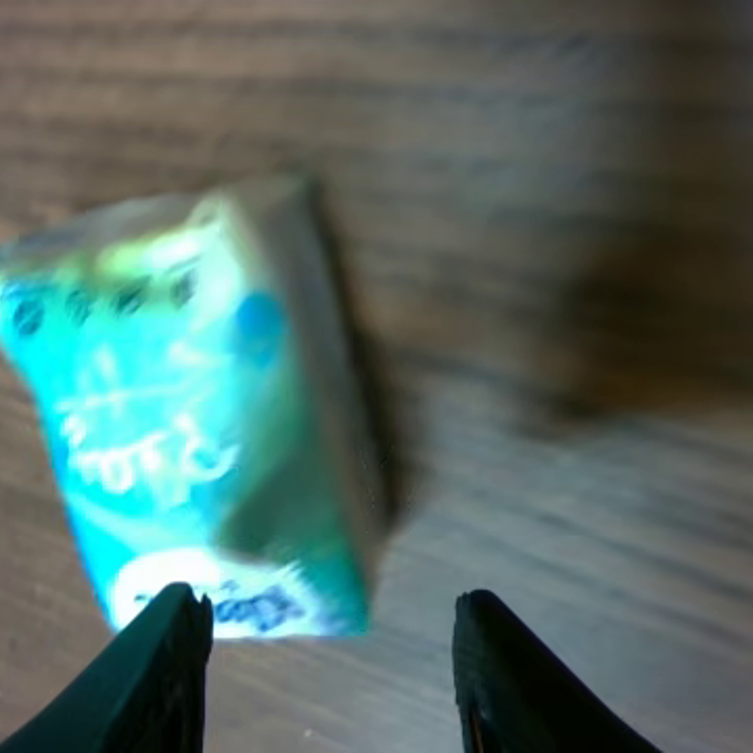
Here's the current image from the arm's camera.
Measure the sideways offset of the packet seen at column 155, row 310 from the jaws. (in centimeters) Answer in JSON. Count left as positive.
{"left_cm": 3}
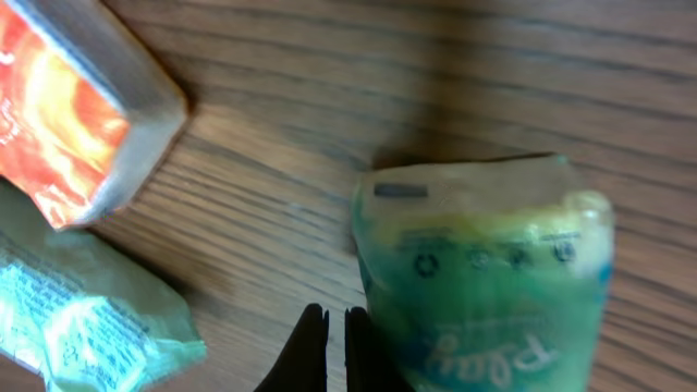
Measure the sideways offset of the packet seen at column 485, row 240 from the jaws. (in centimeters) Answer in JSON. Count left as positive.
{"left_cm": -3}
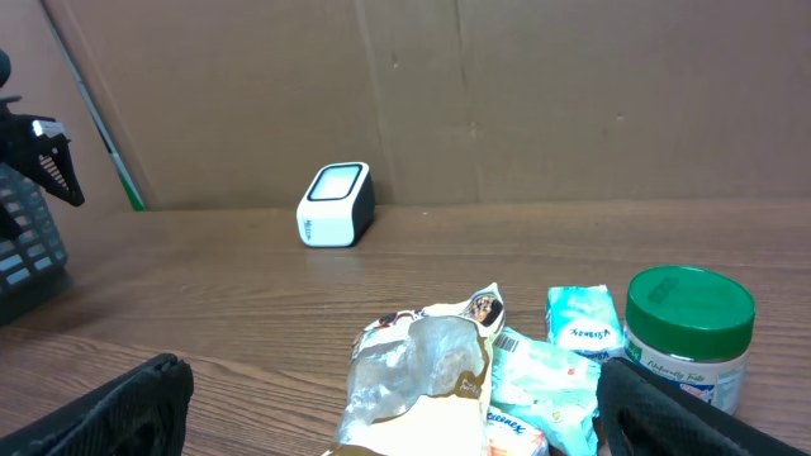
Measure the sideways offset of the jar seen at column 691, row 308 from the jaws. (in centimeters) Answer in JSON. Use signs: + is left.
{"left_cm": -17}
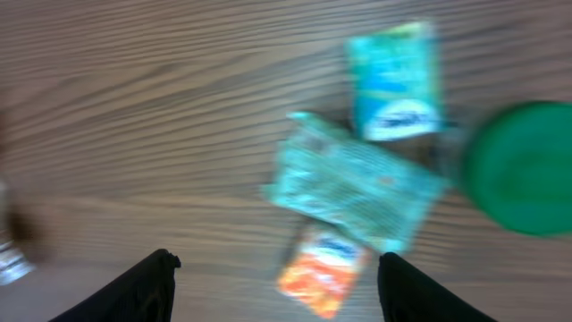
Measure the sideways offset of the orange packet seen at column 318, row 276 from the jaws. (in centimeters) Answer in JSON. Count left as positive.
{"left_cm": -3}
